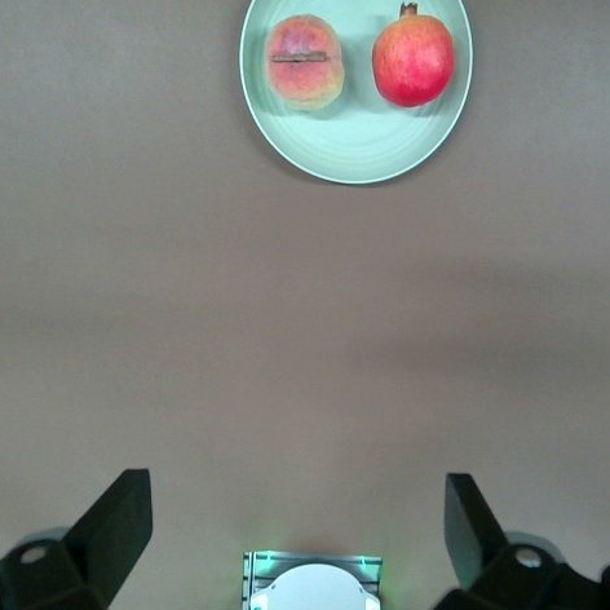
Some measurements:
vertical offset, wrist-cam image, gripper line to the fruit seen at (414, 54)
Answer: Up 246 mm
vertical offset, wrist-cam image, gripper line to the green plate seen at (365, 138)
Answer: Up 188 mm
How much lateral travel brings the tool tip in line with the fruit seen at (414, 54)?
Answer: Right 84 mm
How far left/right must the TCP travel to sit in line with the green plate?
Answer: Right 46 mm
How much reach is still needed along the approach axis to get level with the green plate?
Answer: Roughly 385 mm
What forward advance puts the fingertips level with the fruit seen at (414, 54)?
Answer: Roughly 309 mm
